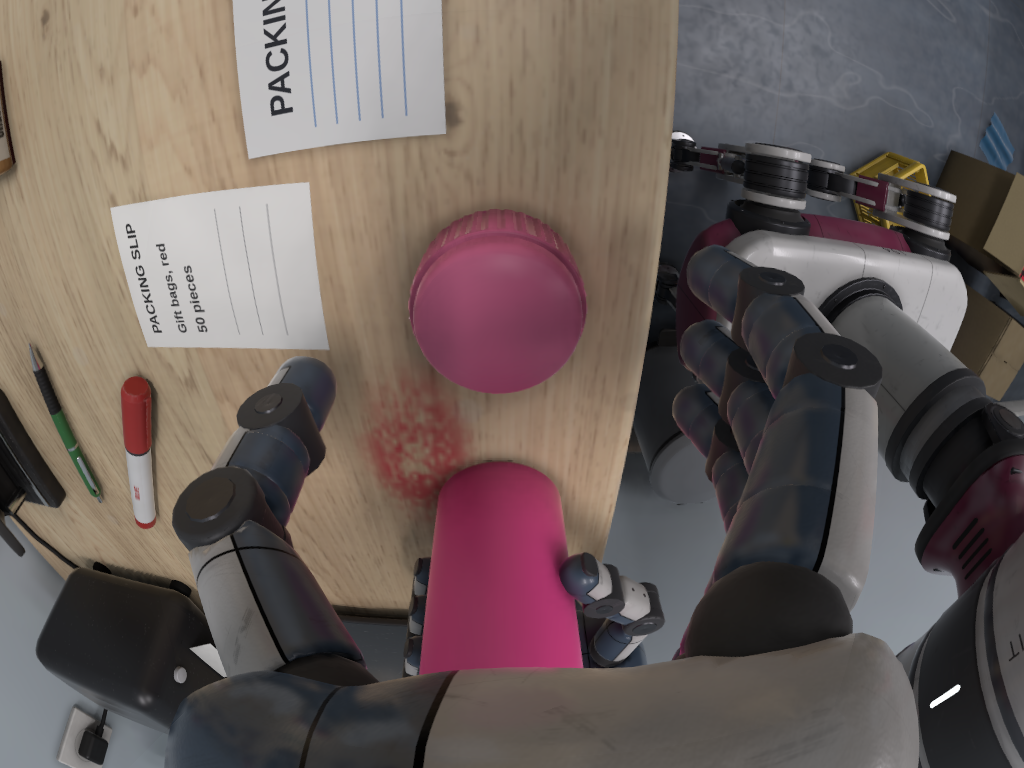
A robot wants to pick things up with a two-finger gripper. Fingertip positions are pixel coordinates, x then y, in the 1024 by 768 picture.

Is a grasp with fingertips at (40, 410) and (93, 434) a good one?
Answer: Yes

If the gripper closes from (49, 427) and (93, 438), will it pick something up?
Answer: Yes

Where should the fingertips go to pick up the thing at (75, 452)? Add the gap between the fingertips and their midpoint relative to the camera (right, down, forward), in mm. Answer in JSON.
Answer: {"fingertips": [[54, 438], [91, 429]], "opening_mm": 56, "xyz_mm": [-298, 34, 224]}

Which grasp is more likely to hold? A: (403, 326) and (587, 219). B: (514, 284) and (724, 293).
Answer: A

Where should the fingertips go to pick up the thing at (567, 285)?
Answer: [[386, 291], [609, 289]]

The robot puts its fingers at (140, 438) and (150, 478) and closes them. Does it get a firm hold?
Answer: No

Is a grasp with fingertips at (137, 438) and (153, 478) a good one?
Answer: No

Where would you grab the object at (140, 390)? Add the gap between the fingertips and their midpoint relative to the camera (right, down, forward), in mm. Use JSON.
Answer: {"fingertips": [[116, 441], [176, 469]], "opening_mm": 48, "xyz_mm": [-226, 44, 231]}

